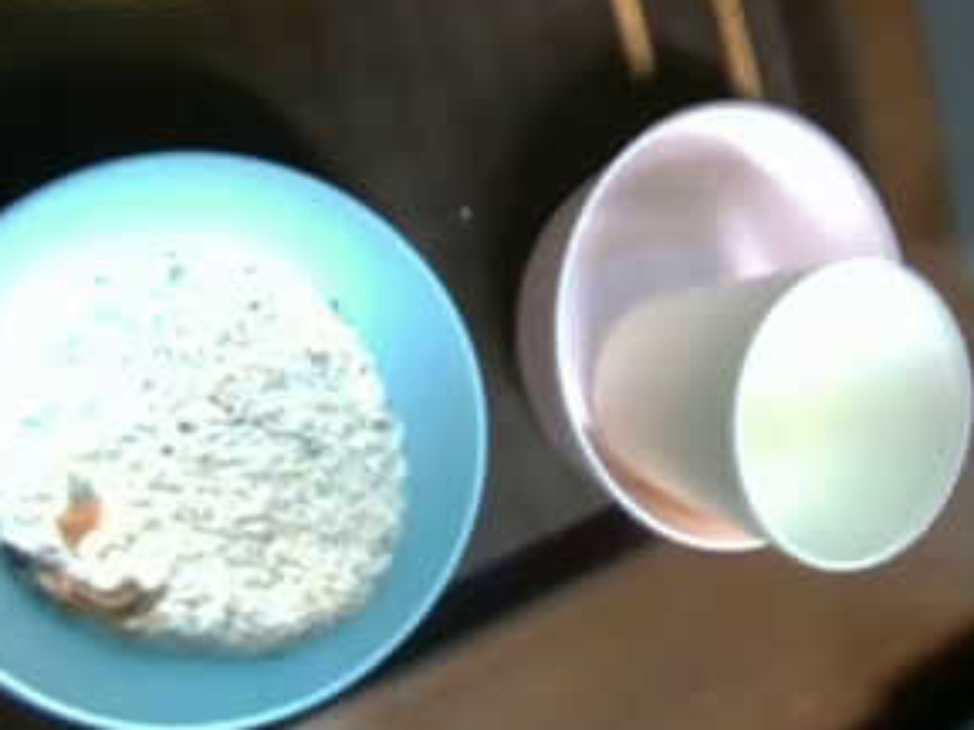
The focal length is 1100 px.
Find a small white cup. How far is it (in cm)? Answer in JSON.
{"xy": [711, 407], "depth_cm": 25.4}
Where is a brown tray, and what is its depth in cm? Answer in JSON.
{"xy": [400, 65], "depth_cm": 28.7}
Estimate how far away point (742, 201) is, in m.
0.327
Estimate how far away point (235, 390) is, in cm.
25.9
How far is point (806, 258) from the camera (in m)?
0.338
